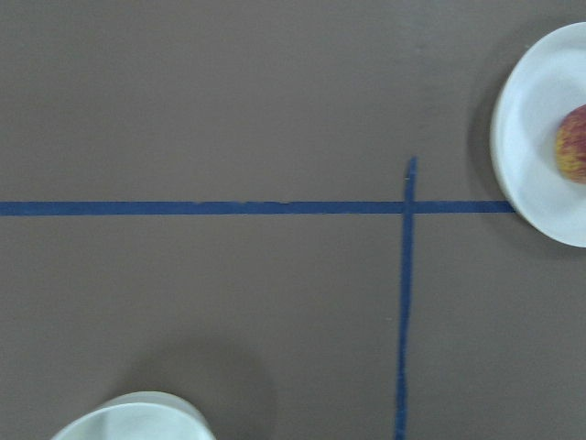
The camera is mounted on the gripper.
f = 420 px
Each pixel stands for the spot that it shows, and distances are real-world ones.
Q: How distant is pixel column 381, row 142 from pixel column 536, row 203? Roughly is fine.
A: Approximately 14 centimetres.
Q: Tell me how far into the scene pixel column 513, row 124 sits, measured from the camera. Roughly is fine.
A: The depth is 35 centimetres.
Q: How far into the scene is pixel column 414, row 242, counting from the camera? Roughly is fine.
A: It's 35 centimetres away.
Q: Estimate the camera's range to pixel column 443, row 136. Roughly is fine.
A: That's 35 centimetres.
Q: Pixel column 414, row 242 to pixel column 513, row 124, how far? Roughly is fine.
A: They're about 13 centimetres apart.
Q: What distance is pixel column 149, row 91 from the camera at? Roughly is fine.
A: 31 centimetres, roughly.
